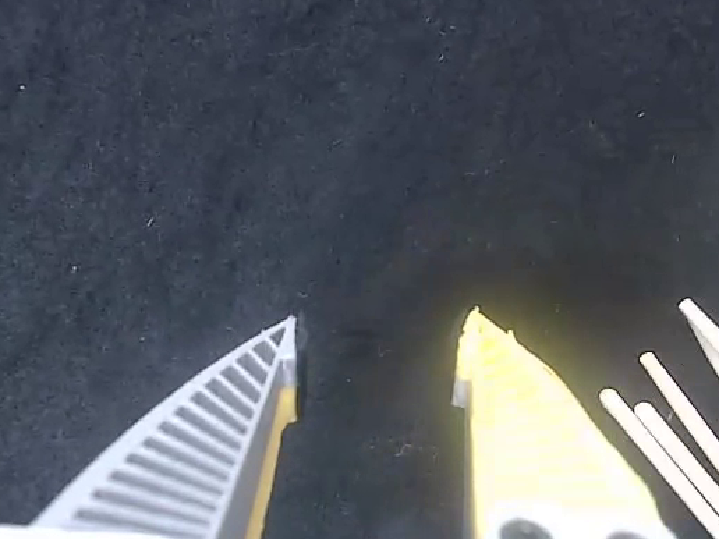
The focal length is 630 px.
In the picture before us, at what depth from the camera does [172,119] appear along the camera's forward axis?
0.634 ft

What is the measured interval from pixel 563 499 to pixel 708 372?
0.485ft

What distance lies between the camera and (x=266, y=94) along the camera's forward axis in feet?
0.635

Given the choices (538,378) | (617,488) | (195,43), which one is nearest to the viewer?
(617,488)

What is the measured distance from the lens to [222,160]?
0.195m

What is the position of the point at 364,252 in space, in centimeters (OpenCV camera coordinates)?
(0.2, -0.5, 19.8)

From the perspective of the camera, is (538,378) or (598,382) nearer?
(538,378)

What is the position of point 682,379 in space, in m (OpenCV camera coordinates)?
(0.103, 0.035, 0.204)

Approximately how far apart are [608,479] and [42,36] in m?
0.193

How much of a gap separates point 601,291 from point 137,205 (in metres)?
0.148

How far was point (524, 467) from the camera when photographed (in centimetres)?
8.9

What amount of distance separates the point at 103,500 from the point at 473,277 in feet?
0.455

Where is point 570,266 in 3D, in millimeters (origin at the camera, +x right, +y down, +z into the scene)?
(67, -1, 201)

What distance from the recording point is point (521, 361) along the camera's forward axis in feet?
0.381

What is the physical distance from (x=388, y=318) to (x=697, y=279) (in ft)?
0.326

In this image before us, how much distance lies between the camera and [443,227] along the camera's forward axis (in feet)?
0.651

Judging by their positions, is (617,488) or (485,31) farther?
(485,31)

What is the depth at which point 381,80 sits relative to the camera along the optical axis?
0.194 meters

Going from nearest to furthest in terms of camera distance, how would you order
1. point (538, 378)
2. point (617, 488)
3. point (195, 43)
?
1. point (617, 488)
2. point (538, 378)
3. point (195, 43)

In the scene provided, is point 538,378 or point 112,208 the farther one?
point 112,208

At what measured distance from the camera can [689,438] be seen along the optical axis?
0.673 ft

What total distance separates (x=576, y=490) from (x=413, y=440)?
12.2 cm

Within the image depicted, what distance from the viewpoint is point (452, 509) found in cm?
20.5
